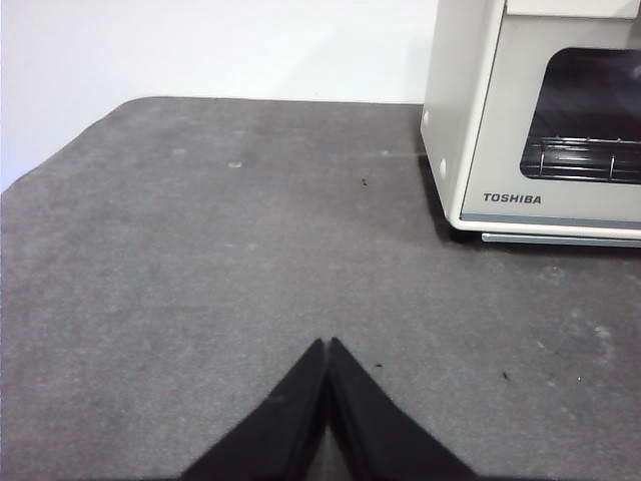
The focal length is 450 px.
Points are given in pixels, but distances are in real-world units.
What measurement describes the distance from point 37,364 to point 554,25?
1.200ft

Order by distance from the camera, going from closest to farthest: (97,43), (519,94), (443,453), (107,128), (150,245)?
(443,453), (519,94), (150,245), (107,128), (97,43)

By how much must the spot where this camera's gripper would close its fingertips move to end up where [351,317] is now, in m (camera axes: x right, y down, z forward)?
(0.015, 0.022, 0.186)

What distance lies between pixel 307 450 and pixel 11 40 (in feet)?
2.66

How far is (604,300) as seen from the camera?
1.080 ft

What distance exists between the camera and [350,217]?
1.376 ft

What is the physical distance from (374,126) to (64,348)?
47.1cm

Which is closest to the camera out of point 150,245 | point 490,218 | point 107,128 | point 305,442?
point 305,442

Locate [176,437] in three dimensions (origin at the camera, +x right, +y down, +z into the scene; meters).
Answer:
(-0.077, 0.100, 0.233)

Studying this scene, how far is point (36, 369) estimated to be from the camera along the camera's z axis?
0.877 ft

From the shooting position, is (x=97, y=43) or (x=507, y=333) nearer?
(x=507, y=333)

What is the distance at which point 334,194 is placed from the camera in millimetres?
457

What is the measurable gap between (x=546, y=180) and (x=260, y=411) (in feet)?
0.99

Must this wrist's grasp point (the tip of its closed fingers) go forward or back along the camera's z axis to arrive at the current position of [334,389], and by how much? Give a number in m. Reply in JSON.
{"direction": "back", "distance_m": 0.024}

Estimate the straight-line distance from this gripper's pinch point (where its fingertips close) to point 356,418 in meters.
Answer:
0.04

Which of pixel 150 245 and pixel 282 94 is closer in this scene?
pixel 150 245

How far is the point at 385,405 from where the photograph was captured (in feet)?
0.27

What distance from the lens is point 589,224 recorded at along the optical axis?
0.34 metres

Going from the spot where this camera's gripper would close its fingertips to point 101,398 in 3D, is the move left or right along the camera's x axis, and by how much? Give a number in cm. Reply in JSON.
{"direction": "left", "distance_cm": 12.5}

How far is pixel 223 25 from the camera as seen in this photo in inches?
25.90

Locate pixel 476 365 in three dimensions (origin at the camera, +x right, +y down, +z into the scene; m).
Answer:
(0.090, 0.075, 0.277)

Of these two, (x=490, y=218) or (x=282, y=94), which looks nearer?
(x=490, y=218)

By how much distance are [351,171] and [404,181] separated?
0.198ft

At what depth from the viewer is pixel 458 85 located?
34.8 centimetres

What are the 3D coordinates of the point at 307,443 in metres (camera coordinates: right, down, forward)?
(-0.004, 0.040, 0.090)

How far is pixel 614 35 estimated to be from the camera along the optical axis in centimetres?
27.2

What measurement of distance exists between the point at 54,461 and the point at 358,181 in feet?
1.16
